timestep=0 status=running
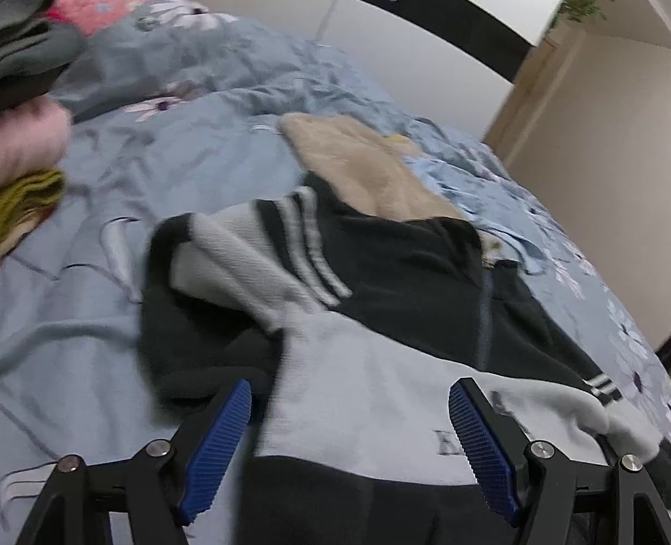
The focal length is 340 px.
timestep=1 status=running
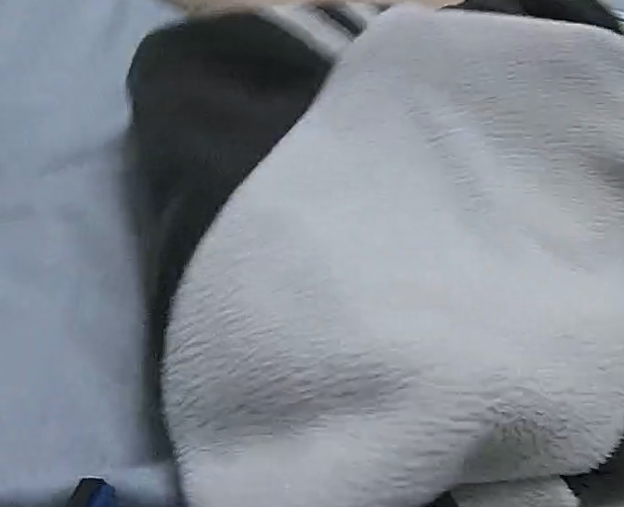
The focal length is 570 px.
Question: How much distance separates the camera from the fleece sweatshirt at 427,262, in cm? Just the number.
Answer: 12.7

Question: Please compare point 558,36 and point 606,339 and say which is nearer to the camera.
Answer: point 606,339

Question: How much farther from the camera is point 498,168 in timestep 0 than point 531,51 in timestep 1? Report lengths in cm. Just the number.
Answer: 96.3

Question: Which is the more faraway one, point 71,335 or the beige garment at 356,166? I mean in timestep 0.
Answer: beige garment at 356,166

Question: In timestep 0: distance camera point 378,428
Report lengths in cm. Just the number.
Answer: 21.9

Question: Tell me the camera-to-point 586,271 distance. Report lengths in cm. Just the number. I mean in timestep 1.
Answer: 14.3

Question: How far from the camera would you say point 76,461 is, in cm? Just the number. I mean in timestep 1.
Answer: 12.2

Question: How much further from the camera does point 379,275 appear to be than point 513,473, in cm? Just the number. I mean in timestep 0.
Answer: 26.0

